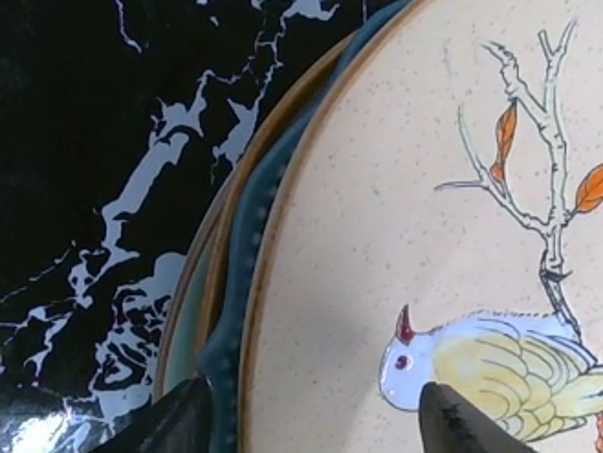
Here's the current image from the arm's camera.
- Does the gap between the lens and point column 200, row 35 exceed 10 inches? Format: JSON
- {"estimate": false}
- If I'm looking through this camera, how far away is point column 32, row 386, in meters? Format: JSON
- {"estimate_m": 0.176}
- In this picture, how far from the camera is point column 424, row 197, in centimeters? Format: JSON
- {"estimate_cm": 15.2}
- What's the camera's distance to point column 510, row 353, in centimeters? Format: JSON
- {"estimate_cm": 17.8}
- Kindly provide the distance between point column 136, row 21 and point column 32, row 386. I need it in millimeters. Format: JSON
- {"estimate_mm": 92}
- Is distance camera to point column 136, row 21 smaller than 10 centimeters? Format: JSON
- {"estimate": false}
